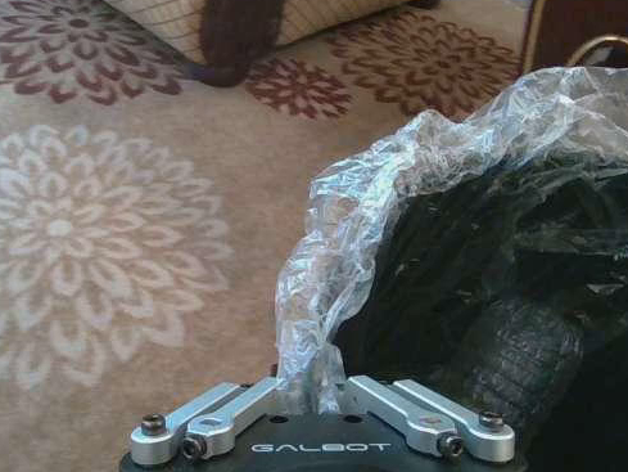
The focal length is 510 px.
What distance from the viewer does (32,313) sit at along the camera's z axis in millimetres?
550

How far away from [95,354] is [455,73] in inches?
41.04

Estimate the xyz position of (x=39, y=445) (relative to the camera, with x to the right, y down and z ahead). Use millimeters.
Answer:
(-263, 200, 457)

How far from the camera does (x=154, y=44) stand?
1.013m

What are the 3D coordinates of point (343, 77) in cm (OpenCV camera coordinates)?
(6.2, -33.6, 110.1)

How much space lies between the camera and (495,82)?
1253mm

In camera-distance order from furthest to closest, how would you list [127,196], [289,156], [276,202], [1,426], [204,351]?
[289,156], [276,202], [127,196], [204,351], [1,426]

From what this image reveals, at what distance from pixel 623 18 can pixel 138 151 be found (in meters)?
0.674

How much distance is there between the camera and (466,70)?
50.08 inches

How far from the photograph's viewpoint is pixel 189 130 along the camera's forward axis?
851 mm

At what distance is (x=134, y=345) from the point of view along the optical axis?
0.555 metres

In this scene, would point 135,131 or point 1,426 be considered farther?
point 135,131

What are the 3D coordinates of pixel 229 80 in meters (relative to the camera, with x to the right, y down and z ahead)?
(-0.160, -0.292, 0.957)

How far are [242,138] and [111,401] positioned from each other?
1.655ft

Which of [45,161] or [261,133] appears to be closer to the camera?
[45,161]

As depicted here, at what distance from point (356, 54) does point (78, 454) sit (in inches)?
39.93

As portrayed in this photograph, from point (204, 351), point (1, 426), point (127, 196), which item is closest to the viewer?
point (1, 426)

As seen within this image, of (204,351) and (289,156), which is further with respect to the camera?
(289,156)

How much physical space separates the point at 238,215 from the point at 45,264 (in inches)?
10.51

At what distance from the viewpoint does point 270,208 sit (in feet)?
2.511

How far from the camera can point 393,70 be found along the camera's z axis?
46.55 inches

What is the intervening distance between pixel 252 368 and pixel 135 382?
5.10 inches

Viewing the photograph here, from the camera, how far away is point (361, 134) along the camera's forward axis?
3.165 ft
